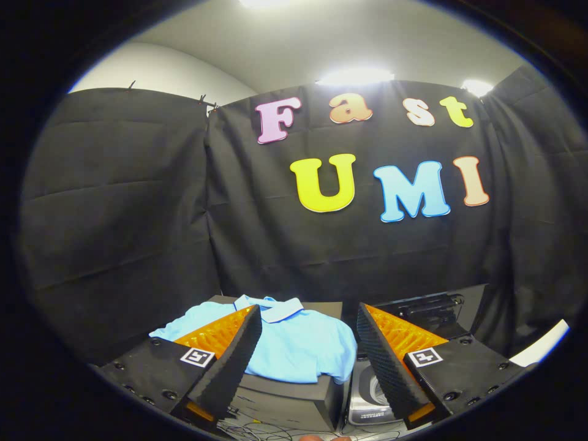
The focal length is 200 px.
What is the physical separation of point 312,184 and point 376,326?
0.911 meters

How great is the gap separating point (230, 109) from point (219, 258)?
0.999 metres

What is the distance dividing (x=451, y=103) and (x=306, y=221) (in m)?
1.201

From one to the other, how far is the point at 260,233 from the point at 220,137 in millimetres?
671

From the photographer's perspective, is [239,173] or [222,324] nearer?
[222,324]

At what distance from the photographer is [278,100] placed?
969mm

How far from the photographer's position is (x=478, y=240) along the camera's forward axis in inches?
28.10

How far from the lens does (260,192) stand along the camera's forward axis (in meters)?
0.989

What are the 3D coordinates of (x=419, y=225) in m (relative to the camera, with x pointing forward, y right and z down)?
(0.818, 0.593, 0.019)

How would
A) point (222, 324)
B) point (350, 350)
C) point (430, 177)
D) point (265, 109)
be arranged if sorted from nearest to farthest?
1. point (222, 324)
2. point (350, 350)
3. point (430, 177)
4. point (265, 109)

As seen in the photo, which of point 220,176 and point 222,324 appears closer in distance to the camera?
point 222,324

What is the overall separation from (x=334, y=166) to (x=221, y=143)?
25.27 inches

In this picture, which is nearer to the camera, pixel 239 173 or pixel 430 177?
pixel 430 177

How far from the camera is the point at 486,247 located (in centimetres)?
69.7

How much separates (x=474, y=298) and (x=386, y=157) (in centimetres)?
79.8

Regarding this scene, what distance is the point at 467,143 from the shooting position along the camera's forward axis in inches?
27.18

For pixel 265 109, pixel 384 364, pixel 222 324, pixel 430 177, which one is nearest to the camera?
pixel 384 364

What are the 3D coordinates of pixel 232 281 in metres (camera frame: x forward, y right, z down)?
(0.993, -0.336, 0.367)

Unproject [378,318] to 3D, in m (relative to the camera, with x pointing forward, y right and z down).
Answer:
(0.108, 0.054, 0.074)

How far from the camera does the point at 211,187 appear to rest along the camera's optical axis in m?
1.000

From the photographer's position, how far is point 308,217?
96.8cm

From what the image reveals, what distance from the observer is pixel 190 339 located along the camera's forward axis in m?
0.081

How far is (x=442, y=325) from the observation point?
12.87 inches
